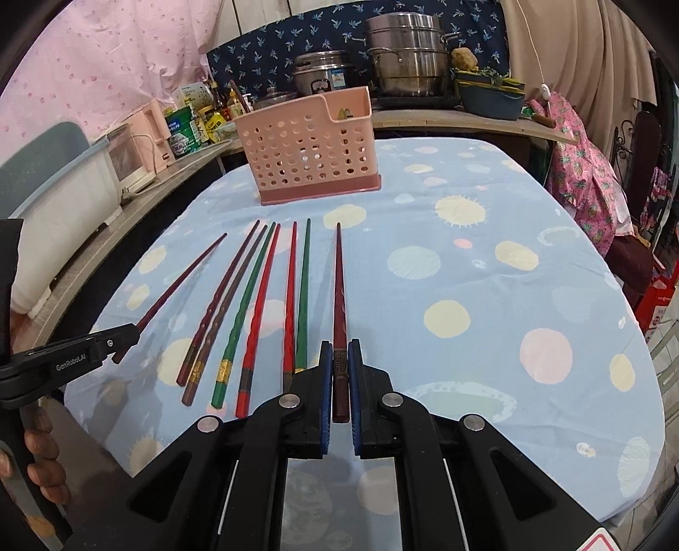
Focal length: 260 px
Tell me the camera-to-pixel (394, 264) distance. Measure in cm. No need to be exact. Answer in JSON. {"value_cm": 24}
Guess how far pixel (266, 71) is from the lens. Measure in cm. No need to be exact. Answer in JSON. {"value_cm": 93}
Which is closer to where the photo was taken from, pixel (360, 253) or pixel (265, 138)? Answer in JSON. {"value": "pixel (360, 253)"}
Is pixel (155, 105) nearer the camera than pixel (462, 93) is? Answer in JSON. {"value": true}
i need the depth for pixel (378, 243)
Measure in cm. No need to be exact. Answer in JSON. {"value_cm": 26}
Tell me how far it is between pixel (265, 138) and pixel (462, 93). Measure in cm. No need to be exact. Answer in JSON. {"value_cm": 70}
